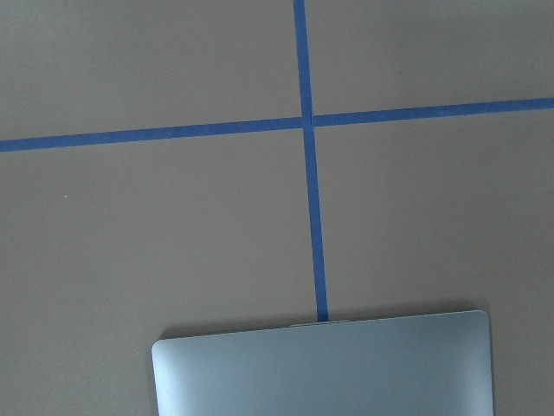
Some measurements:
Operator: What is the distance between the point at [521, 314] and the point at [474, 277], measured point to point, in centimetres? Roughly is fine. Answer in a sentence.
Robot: That's roughly 6 cm.
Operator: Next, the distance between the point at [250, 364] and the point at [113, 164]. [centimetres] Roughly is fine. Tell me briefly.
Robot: 22 cm or so.
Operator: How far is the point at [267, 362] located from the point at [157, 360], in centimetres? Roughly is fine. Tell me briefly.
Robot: About 10 cm apart.
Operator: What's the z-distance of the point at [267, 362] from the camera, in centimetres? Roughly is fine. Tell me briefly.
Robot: 36 cm.
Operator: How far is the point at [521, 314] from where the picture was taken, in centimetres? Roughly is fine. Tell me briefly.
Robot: Close to 37 cm.
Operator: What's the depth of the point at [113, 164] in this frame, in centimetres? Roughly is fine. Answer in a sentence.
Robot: The point at [113, 164] sits about 35 cm away.
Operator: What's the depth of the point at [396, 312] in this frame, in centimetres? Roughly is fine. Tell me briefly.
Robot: Depth: 37 cm.
